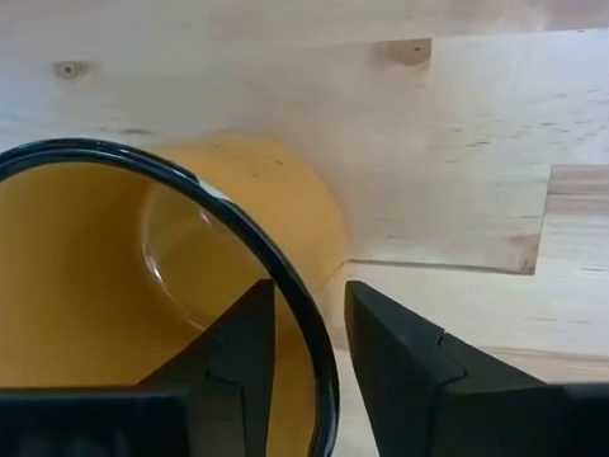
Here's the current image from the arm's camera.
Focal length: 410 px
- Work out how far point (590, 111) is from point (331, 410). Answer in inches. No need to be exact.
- About 5 in
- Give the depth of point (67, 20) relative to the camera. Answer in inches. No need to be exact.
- About 7 in
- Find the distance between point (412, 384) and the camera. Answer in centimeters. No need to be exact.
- About 7 cm
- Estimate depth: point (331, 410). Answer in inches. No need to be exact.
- About 4 in
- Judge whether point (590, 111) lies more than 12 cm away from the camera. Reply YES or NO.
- YES
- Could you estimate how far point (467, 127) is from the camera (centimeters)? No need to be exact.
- About 16 cm
